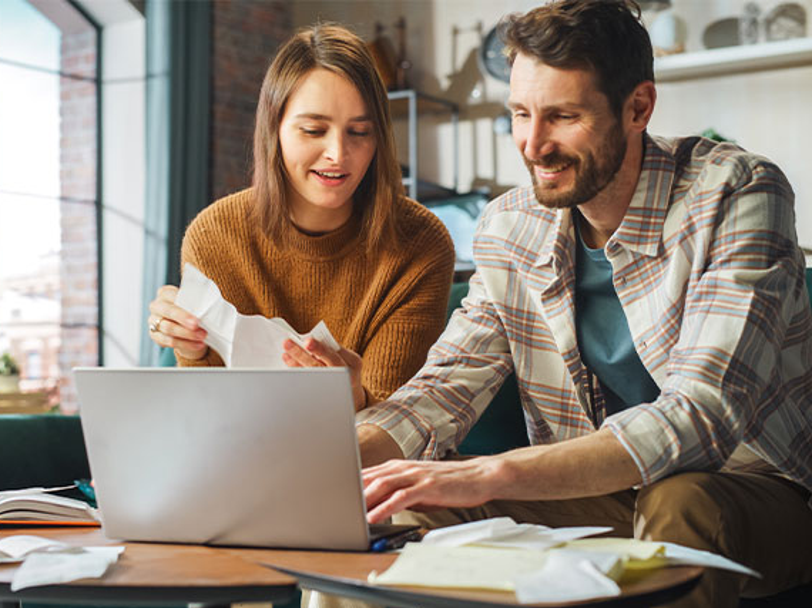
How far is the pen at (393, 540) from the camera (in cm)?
107.6
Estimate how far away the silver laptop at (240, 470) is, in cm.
103.0
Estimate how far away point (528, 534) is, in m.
1.032
